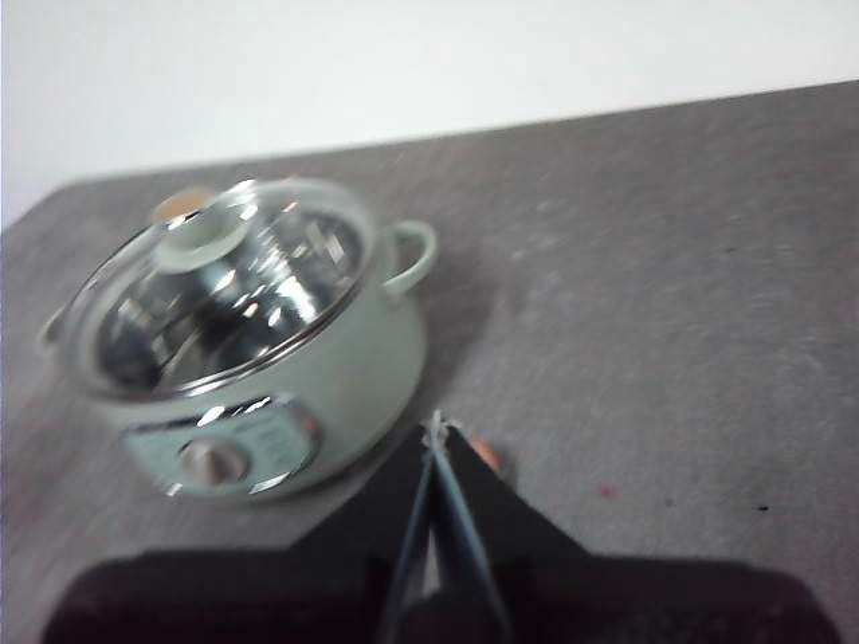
<question>Estimate the straight-line distance from the gripper tips to the pot seen at (270, 389). Measure in centimetres.</question>
<answer>24.5cm</answer>
